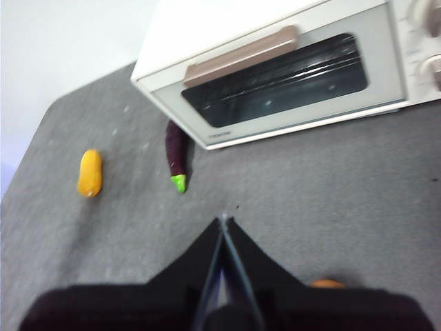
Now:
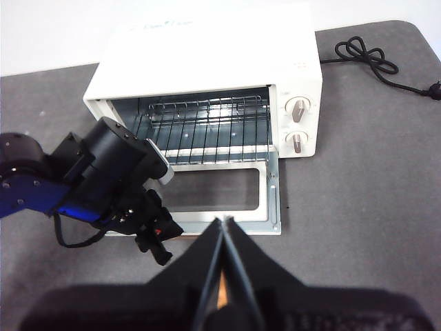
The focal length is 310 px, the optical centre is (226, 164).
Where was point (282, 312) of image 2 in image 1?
on the gripper
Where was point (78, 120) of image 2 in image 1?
[156, 109]
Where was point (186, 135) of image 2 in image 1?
[269, 102]
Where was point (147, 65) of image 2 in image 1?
[197, 17]
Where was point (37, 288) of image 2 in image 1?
hidden
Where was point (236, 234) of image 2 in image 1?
on the gripper
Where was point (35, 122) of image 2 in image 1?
[121, 119]
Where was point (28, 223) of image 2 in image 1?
[120, 224]
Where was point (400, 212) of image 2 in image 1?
out of view
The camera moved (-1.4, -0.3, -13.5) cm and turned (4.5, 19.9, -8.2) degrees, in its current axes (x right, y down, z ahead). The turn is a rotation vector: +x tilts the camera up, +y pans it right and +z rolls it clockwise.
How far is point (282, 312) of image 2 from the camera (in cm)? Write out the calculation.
Same point in image 1: it moves with the camera, so can't triangulate
Estimated depth: about 5.3 cm
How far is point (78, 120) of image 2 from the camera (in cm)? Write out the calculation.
Same point in image 1: (156, 109)
Lens distortion: small
With the camera's turn undone = (156, 109) rotated by (-4.5, -19.9, 8.2) degrees = (39, 108)
Disparity in x = 39 - 78 = -39 px
Pixels from centre = 39 - 226 = -187 px
Depth = (focal length * move right - pixels from centre * move ahead) / disparity = (310 * (-1.4) - (-187) * (-13.5)) / (-39) = (-434 - 2524.5) / (-39) = -2958.5 / (-39) = 75.9 cm
